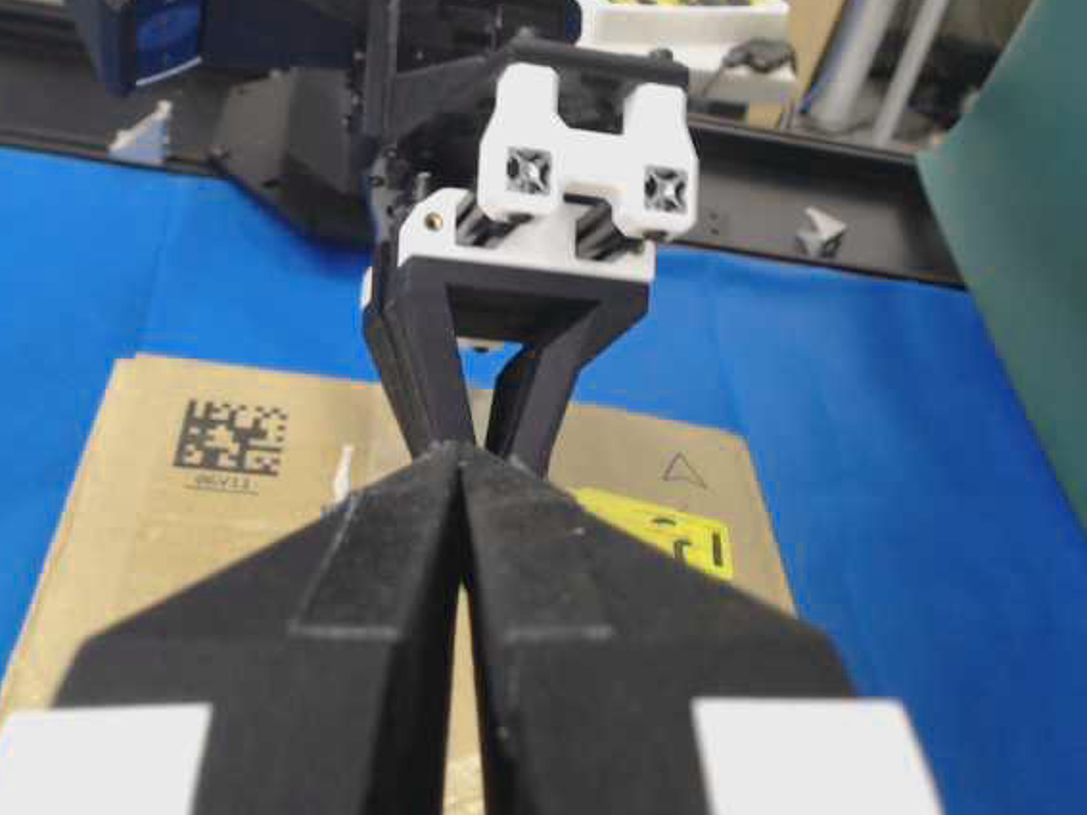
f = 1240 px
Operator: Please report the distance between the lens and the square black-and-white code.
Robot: 37.1 cm
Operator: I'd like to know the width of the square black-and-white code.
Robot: 3.0 cm
